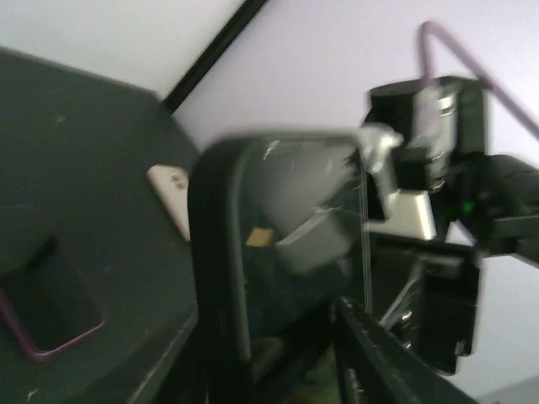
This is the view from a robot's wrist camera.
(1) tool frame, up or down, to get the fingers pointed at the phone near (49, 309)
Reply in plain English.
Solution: For pointing at the phone near (49, 309), the required vertical shift in the end effector's frame is down.
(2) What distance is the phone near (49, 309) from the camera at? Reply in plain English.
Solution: It's roughly 29.0 cm from the lens.
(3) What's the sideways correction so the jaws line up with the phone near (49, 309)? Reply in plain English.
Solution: For the phone near (49, 309): 19.8 cm to the left.
